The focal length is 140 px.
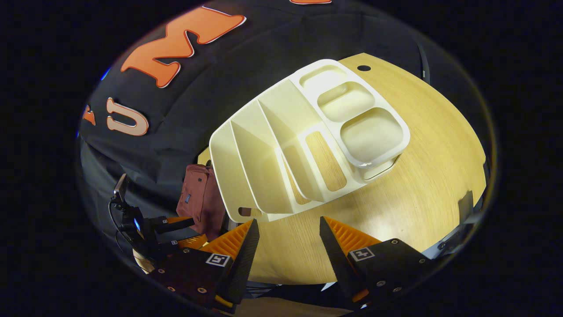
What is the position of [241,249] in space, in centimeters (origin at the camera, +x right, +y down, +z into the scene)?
(-3.1, 7.6, 8.6)

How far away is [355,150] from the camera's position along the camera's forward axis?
0.533ft

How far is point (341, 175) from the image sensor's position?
305 mm

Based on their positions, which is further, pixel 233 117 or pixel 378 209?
pixel 233 117

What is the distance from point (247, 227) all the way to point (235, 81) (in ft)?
1.63

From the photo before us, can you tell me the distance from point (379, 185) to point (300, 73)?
0.31 m

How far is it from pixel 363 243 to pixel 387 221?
22.4cm

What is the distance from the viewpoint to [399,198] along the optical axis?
0.699ft

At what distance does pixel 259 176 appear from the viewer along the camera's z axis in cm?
30.2

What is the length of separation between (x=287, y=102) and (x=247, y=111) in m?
0.09

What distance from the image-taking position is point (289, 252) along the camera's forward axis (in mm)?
300

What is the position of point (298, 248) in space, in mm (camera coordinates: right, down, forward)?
(43, 249, 294)

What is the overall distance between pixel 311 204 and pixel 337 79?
30.8 cm

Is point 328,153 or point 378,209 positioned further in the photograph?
point 328,153

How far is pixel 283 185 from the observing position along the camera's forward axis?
0.37 m

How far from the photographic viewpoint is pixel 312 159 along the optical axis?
35.8 cm

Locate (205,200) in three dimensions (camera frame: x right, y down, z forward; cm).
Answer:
(-25.8, 14.7, 41.3)

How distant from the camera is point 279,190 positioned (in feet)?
1.12

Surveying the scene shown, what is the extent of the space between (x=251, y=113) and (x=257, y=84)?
251 millimetres

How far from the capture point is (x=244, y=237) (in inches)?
4.16

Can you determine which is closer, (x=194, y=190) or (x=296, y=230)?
(x=296, y=230)

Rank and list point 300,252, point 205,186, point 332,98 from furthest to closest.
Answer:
point 205,186 > point 300,252 > point 332,98

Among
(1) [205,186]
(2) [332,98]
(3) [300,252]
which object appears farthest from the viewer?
(1) [205,186]
